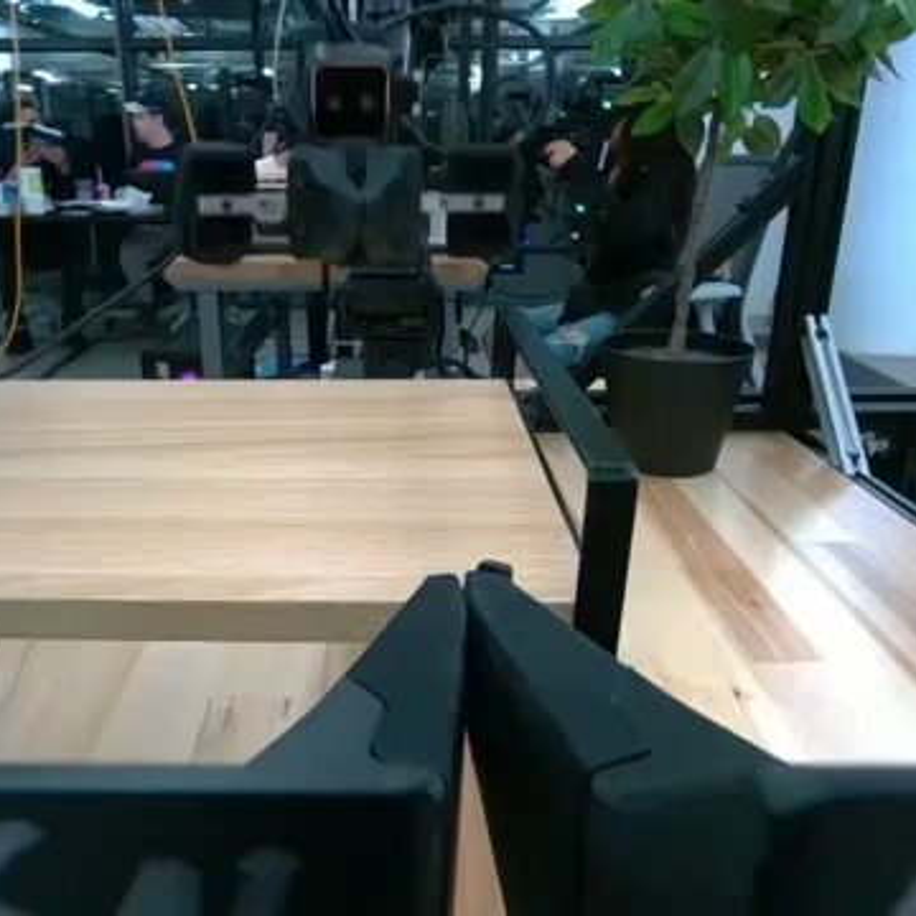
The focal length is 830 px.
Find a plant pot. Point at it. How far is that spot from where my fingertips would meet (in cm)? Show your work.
Where the fingertips would meet: pixel (469, 610), depth ≈ 11.0 cm
Plant pot: pixel (673, 390), depth ≈ 61.9 cm
Ahead = object depth - fingertip depth = 61.9 - 11.0 = 50.9 cm
Right of the fingertips ≈ 20.0 cm
Down from the fingertips ≈ -7.6 cm
Straight-line distance = √(ahead² + right² + down²) = √(50.9² + 20.0² + (-7.6)²) = 55.2 cm
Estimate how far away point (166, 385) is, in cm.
34.8
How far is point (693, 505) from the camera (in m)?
0.593
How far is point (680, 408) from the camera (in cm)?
62.4
